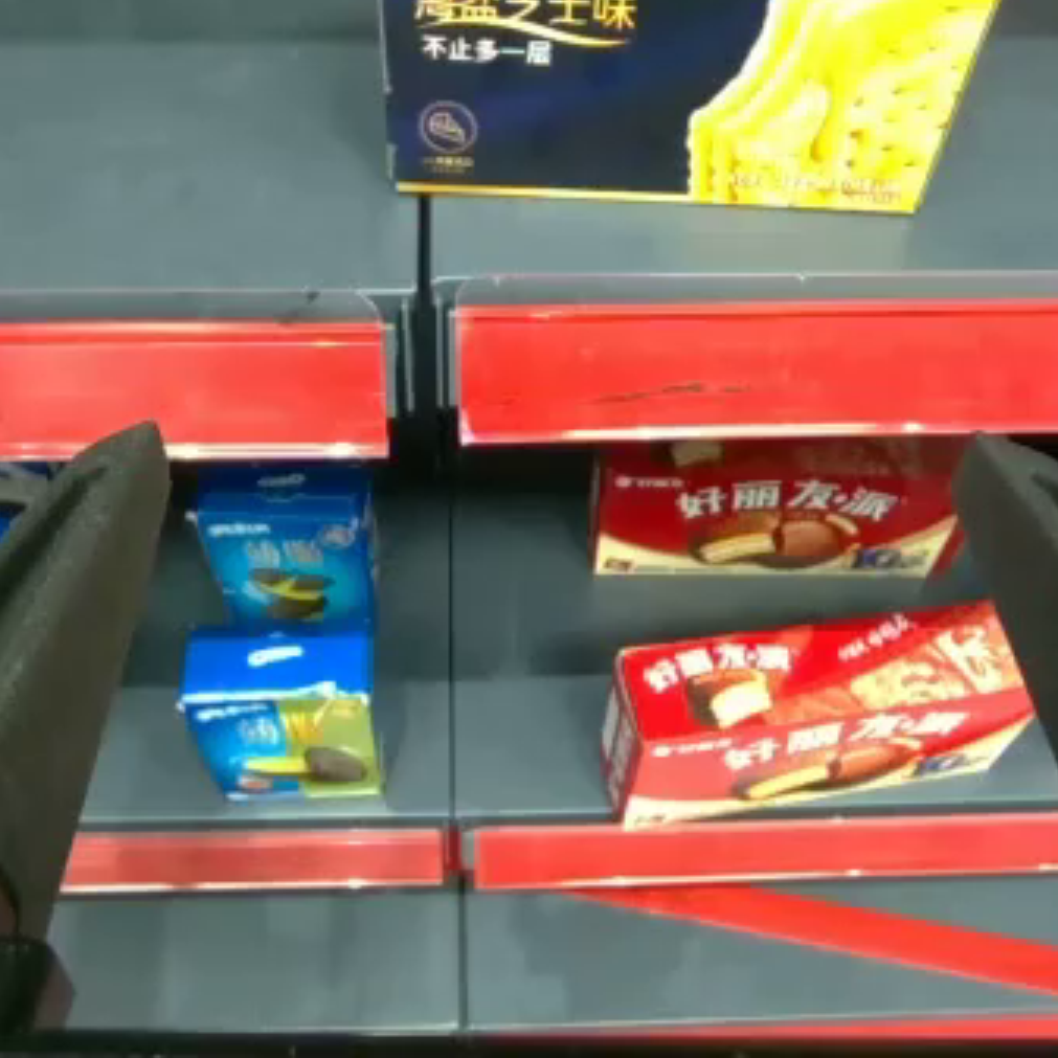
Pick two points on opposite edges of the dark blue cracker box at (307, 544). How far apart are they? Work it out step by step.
True size ≈ 9.3 cm
Edges: (205, 544), (372, 544)
Size in the image = 372 - 205 = 167 px
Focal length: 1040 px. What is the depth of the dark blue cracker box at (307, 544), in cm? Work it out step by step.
Distance = focal length * true size / size in the image = 1040 * 9.3 / 167 = 57.9 cm
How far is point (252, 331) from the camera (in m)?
0.277
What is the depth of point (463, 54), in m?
0.272
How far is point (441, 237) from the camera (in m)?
0.291
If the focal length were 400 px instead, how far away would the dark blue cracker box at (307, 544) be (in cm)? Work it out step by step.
Distance = focal length * true size / size in the image = 400 * 9.3 / 167 = 22.3 cm
